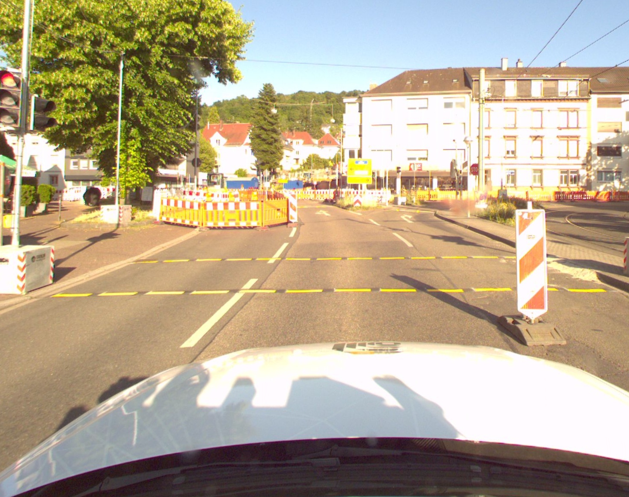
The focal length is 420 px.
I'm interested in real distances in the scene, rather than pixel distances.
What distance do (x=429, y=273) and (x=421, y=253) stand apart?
2.43 meters

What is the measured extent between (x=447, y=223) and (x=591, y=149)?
37.2 m

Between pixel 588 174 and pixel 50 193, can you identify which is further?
pixel 588 174

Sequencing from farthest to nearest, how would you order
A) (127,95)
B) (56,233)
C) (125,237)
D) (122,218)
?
1. (127,95)
2. (122,218)
3. (56,233)
4. (125,237)

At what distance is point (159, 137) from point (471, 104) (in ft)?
123

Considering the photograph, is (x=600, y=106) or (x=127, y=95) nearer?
(x=127, y=95)

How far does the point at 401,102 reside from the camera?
152ft

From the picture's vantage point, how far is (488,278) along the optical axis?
6.74 m

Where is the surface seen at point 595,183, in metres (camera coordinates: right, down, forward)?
(31.36, -6.88, 42.83)

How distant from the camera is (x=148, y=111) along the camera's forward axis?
1670cm

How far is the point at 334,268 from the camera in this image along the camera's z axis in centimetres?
793

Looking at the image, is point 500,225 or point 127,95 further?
point 127,95

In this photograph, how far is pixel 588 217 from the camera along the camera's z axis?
20.0 m

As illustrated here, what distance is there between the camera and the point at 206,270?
8.17 metres

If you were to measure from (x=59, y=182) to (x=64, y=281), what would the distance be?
6700 centimetres

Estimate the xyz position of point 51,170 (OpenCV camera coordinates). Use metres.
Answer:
(-38.30, -11.81, 65.51)

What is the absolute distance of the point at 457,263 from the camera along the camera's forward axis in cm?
802

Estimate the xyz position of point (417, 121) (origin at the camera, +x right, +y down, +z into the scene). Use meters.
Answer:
(12.09, -14.41, 46.00)

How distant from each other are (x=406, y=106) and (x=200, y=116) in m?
26.7

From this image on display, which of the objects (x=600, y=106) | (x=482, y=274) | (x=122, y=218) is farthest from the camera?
(x=600, y=106)

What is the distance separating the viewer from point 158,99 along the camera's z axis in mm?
17430

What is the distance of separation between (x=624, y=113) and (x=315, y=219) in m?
42.5

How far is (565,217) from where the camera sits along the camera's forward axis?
20509mm
